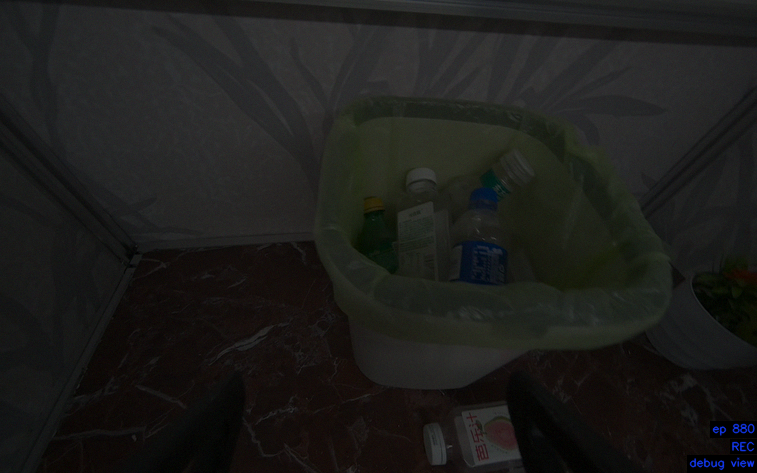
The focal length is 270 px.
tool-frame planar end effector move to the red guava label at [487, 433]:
13.9 centimeters right, 26.5 centimeters down
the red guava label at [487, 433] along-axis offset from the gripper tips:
12.8 centimeters
